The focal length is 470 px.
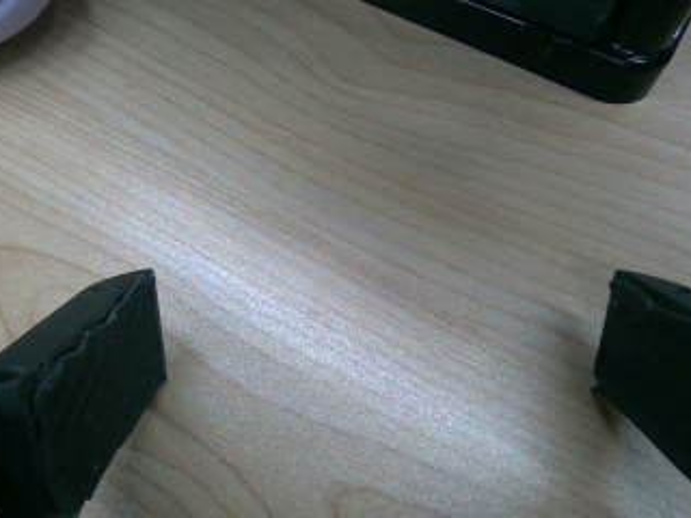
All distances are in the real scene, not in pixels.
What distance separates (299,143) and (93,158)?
5.5 centimetres

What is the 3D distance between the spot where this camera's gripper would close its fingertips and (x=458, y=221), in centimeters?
2.6

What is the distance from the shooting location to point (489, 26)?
0.445 ft

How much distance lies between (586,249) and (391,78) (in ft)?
0.233

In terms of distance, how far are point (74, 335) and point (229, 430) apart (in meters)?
0.041

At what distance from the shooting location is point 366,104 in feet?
0.432

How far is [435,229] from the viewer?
113 mm

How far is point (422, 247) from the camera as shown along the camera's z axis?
11.1cm

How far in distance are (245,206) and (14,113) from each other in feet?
0.250

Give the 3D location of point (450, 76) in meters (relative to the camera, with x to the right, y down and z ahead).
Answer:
(0.031, -0.053, 0.137)

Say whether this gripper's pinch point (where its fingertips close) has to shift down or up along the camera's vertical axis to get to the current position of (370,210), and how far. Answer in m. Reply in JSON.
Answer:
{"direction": "up", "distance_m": 0.018}

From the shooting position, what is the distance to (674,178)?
121 millimetres

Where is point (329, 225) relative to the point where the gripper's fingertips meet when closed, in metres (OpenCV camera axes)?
(-0.011, -0.015, 0.001)

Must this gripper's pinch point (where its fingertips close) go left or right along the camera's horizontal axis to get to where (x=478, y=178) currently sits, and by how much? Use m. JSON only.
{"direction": "right", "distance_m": 0.027}

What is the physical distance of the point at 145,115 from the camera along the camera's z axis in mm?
130

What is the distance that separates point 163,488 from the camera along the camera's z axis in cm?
8.7

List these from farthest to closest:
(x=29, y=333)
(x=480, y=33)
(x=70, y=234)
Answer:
(x=480, y=33) → (x=70, y=234) → (x=29, y=333)

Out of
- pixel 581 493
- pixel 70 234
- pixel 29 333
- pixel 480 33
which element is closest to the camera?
pixel 29 333

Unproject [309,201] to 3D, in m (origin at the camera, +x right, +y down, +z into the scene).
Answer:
(-0.009, -0.014, 0.117)

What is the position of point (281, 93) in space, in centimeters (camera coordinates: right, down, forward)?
(-1.8, -4.7, 13.4)

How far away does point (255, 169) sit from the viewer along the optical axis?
12.2 cm

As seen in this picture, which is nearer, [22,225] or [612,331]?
[612,331]

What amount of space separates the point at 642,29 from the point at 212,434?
0.142m

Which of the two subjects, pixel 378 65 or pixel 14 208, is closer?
pixel 14 208

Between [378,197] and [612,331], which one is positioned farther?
[378,197]

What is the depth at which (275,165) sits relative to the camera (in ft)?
0.400

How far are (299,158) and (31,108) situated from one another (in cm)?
7.9
